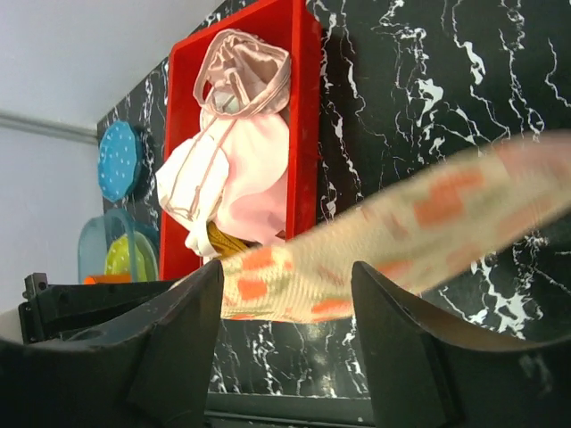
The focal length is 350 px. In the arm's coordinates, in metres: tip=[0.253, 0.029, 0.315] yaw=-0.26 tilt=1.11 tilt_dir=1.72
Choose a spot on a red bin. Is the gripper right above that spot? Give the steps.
Red bin: at (306, 116)
Spot straight below the gripper: (458, 255)
Gap right in the image ~ -0.167 m
Gap up in the image ~ 0.185 m
Image right, in the arm's axes = (cos(yaw), sin(yaw)) = (cos(-0.26), sin(-0.26)) = (0.966, -0.257)
Image up, in the arm's axes = (-sin(yaw), cos(yaw)) = (0.257, 0.966)
Move = gap right * image right + gap up * image up = -0.167 * (0.966, -0.257) + 0.185 * (0.257, 0.966) = (-0.114, 0.222) m
Goal = tip + move = (0.253, 0.029) + (-0.114, 0.222) = (0.139, 0.251) m
Length of the move = sqrt((-0.114)**2 + 0.222**2) = 0.250 m
Lined up (within 0.02 m)? 0.250 >= 0.02, so no
